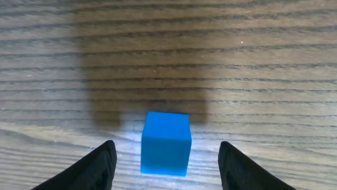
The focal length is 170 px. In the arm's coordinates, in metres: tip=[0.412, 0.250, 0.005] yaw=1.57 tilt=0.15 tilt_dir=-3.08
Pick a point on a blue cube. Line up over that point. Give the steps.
Blue cube: pixel (166, 142)
Going straight down, the gripper lands at: (168, 150)
Gap right in the image ≈ -0.001 m
Gap up in the image ≈ 0.009 m
Image right, in the arm's axes = (cos(yaw), sin(yaw)) = (cos(1.57), sin(1.57)) = (0.001, 1.000)
Image up, in the arm's axes = (-sin(yaw), cos(yaw)) = (-1.000, 0.001)
Move = gap right × image right + gap up × image up = -0.001 × (0.001, 1.000) + 0.009 × (-1.000, 0.001) = (-0.009, -0.001) m
Goal = tip + move = (0.412, 0.250) + (-0.009, -0.001) = (0.403, 0.249) m
Length of the move = √((-0.009)² + (-0.001)²) = 0.009 m
Lined up before moving (within 0.02 m)? 0.009 < 0.02, so yes
